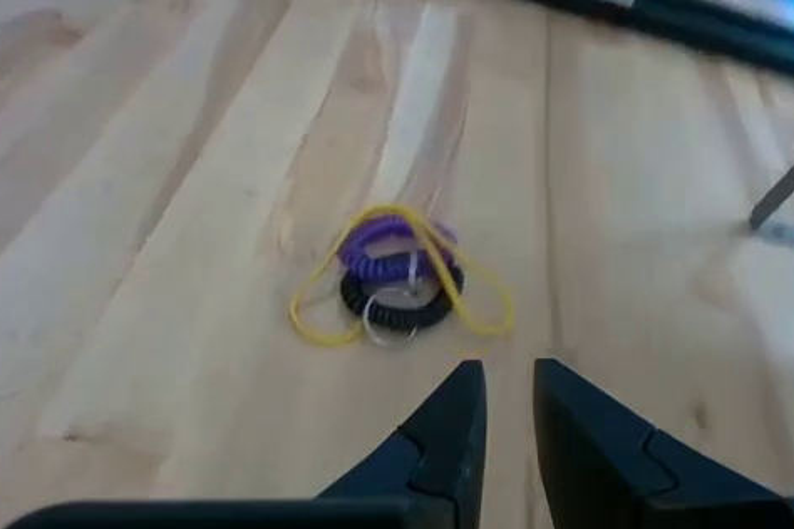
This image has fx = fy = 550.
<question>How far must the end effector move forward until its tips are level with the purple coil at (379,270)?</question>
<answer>12.6cm.</answer>
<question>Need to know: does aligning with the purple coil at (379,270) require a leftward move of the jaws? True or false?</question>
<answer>True.</answer>
